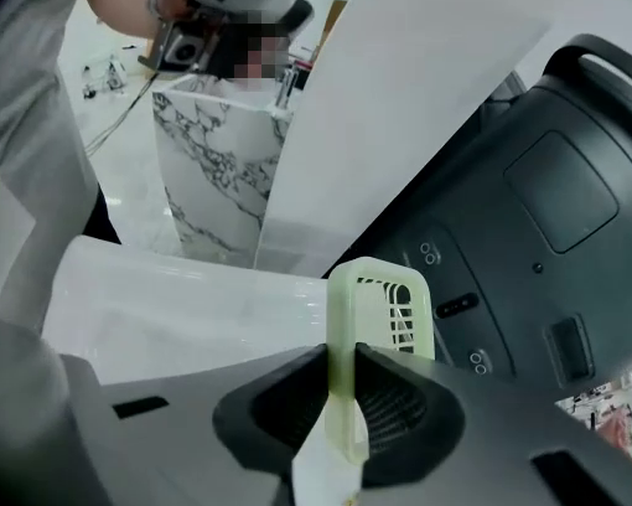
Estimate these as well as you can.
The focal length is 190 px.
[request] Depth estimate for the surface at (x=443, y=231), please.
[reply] From where the picture was taken, the surface at (x=443, y=231) is about 300 mm away.
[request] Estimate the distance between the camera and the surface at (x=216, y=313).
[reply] From the viewpoint of this photo, the surface at (x=216, y=313) is 203 mm away.
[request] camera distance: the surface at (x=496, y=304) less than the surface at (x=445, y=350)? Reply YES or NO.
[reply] YES.
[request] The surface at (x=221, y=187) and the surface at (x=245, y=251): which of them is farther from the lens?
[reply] Of the surface at (x=221, y=187) and the surface at (x=245, y=251), the one with the larger depth is the surface at (x=245, y=251).
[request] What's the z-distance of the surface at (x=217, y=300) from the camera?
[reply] The surface at (x=217, y=300) is at a depth of 210 mm.
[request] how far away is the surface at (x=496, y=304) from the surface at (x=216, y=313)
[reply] As the crow flies, the surface at (x=216, y=313) to the surface at (x=496, y=304) is 398 mm.
